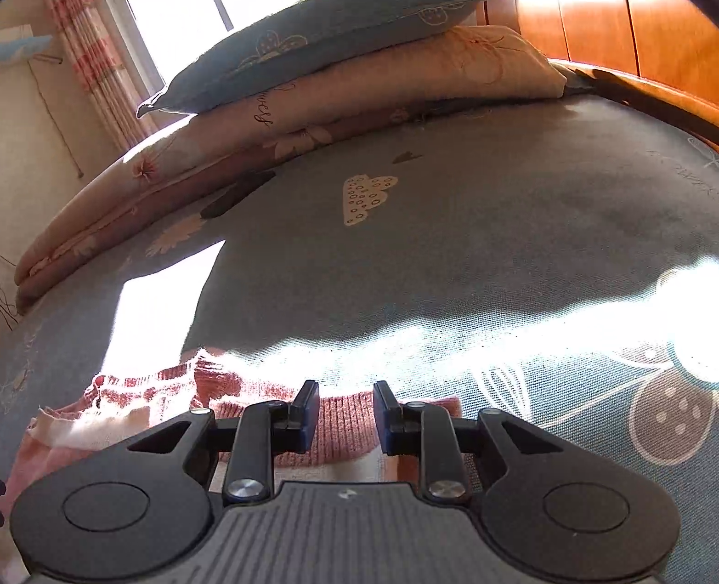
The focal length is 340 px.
From the lens, the spot at pixel (368, 180) is about 42.5 cm away.
The straight-line distance between the spot at pixel (344, 555) and the spot at pixel (431, 419) is 5.2 cm.
From the camera's viewpoint, the closer of the spot at pixel (438, 48) and the spot at pixel (587, 290) is the spot at pixel (587, 290).
The spot at pixel (429, 306) sits 22.7 cm from the camera.
